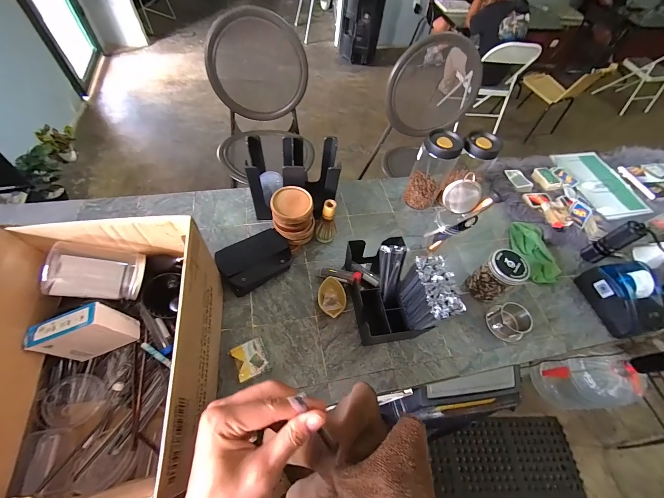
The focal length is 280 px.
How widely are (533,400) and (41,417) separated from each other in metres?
2.087

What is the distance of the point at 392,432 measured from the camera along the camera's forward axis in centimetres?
28.6

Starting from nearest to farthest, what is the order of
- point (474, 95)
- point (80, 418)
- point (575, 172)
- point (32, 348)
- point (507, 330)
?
point (32, 348) → point (80, 418) → point (507, 330) → point (575, 172) → point (474, 95)

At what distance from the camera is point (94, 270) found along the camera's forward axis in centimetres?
53.4

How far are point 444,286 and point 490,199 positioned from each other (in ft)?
1.050

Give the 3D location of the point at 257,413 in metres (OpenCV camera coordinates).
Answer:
(-0.060, 0.133, 0.228)

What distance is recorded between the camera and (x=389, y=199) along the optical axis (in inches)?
37.09

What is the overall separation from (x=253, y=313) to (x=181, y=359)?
284 millimetres

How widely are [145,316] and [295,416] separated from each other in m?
0.469

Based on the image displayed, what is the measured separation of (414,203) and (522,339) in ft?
1.569

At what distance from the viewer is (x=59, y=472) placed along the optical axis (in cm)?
44.2

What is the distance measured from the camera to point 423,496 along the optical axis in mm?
264

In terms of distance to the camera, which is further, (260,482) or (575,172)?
(575,172)

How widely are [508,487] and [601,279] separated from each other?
1234 mm

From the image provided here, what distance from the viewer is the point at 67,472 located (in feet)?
1.471

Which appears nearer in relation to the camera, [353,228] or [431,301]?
[431,301]

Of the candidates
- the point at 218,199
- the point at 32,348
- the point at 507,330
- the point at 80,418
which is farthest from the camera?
the point at 218,199

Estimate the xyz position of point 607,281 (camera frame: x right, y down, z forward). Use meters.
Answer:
(0.732, 0.086, 0.747)

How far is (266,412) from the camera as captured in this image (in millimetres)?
230

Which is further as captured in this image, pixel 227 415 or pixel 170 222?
pixel 170 222

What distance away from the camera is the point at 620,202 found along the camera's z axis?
3.497 ft

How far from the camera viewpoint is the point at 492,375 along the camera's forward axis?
3.110 feet

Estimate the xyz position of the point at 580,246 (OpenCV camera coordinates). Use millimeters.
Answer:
(790, -8, 896)
